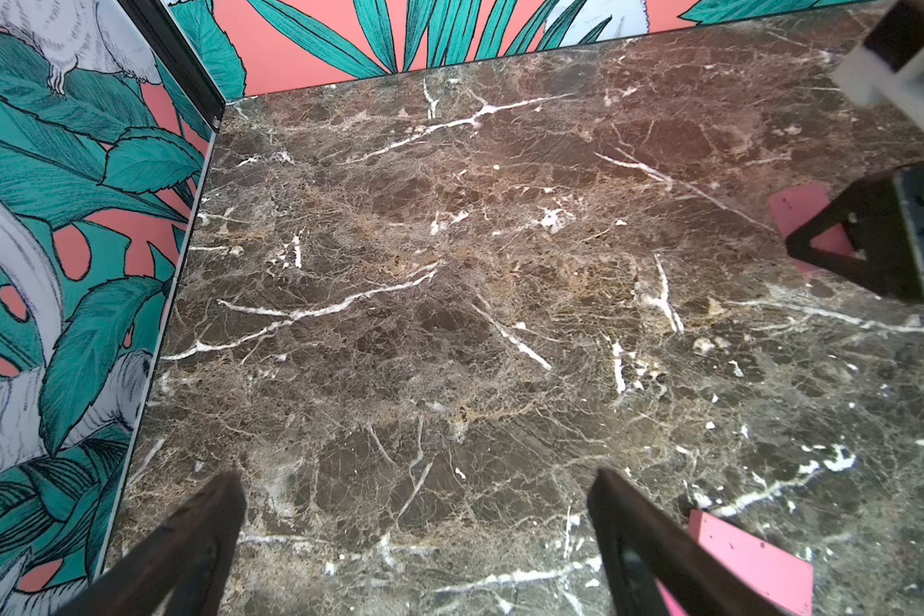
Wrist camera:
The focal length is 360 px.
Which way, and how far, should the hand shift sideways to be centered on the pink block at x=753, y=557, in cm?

21.1 centimeters right

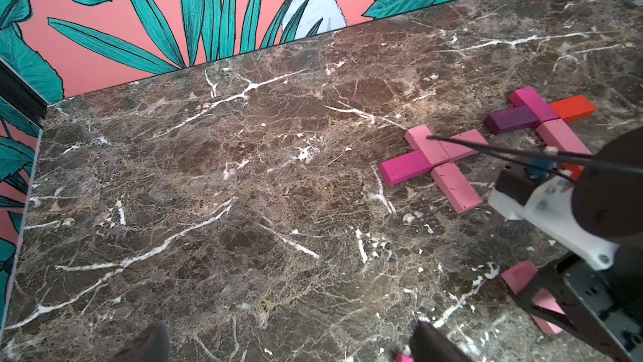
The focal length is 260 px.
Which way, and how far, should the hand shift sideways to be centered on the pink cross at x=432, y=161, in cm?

19.4 centimeters right

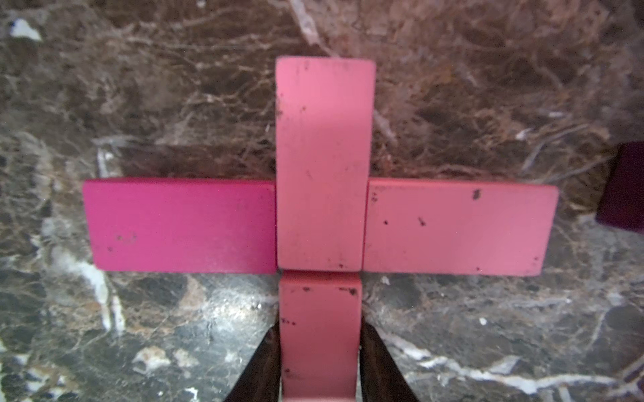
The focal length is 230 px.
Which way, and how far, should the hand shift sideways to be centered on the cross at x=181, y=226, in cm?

4.5 centimeters left

